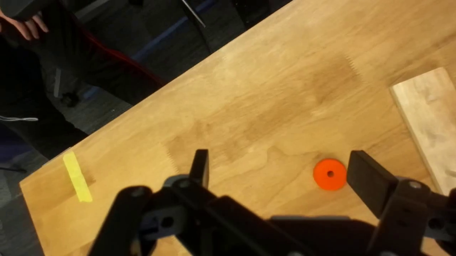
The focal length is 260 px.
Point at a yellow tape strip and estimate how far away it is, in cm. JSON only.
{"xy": [78, 180], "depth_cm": 42.1}
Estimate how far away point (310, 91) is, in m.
0.331
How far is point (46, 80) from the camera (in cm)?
142.9
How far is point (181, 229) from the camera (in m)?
0.115
